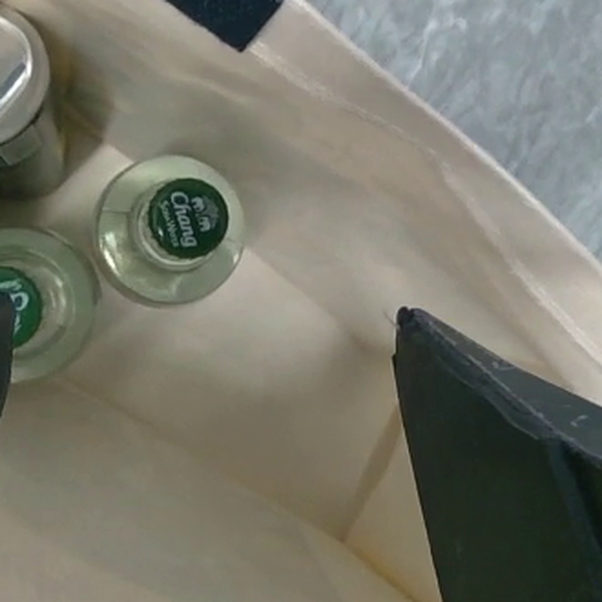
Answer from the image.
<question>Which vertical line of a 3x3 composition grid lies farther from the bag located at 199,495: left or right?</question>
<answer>right</answer>
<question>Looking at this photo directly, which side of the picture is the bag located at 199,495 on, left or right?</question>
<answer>left</answer>
